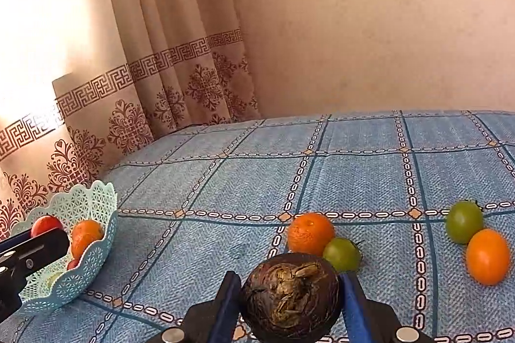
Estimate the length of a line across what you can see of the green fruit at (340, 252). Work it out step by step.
True span ≈ 3.1 cm
Edges: (330, 241), (358, 270)
Span in the image = sqrt((358 - 330)^2 + (270 - 241)^2) = 40 px
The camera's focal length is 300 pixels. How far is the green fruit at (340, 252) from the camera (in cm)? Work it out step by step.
Depth = focal length * true span / span in the image = 300 * 3.1 / 40 = 23.2 cm
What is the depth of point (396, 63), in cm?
94.1
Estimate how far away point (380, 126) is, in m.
0.436
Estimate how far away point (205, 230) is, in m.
0.299
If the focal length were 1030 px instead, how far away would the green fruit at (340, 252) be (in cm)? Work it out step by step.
Depth = focal length * true span / span in the image = 1030 * 3.1 / 40 = 79.8 cm
